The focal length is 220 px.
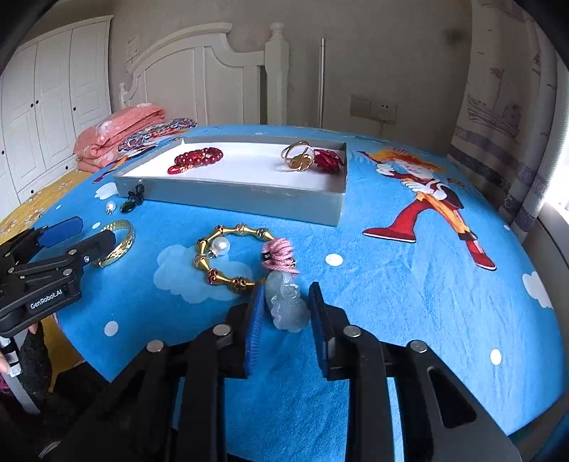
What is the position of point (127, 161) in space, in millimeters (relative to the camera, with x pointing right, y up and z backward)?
(-363, 169, -385)

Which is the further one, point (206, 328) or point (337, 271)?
point (337, 271)

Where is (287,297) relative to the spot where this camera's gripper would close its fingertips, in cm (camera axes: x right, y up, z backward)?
(0.0, 0.2, 1.2)

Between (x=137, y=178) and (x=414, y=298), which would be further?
(x=137, y=178)

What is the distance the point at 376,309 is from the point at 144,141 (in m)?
0.909

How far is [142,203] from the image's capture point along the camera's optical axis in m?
0.226

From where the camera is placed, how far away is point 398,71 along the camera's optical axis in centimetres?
54.6

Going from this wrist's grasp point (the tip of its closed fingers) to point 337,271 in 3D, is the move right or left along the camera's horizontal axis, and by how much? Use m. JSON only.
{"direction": "right", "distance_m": 0.035}

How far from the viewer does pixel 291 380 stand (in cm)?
9.2

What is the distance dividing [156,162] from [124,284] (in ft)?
0.792

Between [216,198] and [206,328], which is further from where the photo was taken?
[216,198]

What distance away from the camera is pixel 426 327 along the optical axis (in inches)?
4.29

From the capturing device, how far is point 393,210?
21.4 cm

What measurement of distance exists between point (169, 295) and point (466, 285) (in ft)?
0.742

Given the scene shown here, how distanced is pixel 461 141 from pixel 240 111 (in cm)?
88.3

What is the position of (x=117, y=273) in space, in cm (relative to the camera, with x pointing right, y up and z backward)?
(-14.0, -3.2, -14.1)

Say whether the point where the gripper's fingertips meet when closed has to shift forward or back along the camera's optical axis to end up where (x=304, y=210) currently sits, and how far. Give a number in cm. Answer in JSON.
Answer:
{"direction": "forward", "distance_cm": 5.6}

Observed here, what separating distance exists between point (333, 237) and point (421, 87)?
2.556 ft

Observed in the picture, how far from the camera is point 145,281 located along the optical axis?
13.8 cm

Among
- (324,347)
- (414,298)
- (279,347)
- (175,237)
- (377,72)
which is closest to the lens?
(324,347)

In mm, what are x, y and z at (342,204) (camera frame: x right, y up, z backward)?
(46, 25, -172)

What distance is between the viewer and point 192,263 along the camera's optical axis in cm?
15.4

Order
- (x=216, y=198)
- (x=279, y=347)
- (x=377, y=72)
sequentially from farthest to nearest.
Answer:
(x=377, y=72) > (x=216, y=198) > (x=279, y=347)

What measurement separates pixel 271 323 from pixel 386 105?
2.745 feet

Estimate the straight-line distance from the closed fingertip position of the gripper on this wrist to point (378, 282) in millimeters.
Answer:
64

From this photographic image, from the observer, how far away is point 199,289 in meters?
0.136

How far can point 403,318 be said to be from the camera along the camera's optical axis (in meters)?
0.117
